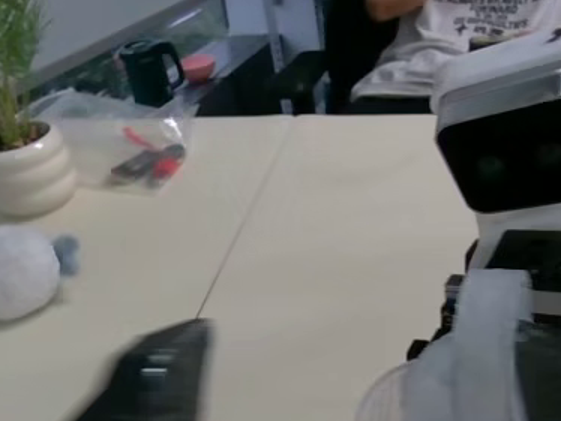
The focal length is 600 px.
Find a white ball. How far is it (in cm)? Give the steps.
Position in the image: (8, 271)
Opposite edges: (8, 226), (8, 319)
Size in the image = 319 - 226 = 93 px
Actual size ≈ 7.5 cm
Distance from the camera = focal length · actual size / size in the image = 600 · 7.5 / 93 = 48.4 cm
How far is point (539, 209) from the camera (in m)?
0.186
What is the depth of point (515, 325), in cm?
10.9
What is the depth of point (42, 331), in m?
0.478
